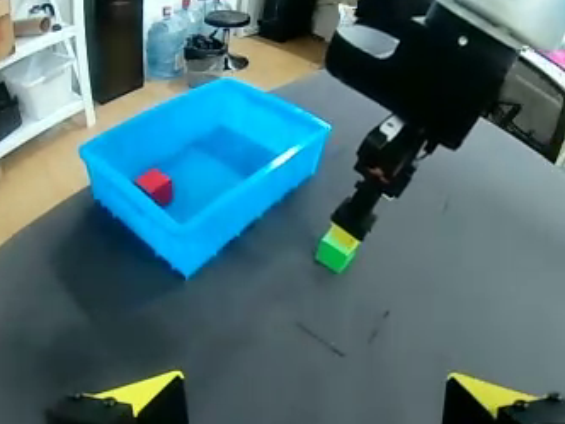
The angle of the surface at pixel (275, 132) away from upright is 2°.
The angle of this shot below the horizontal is 44°.
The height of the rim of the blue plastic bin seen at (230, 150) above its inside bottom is 7 cm.
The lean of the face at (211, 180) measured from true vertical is 88°.
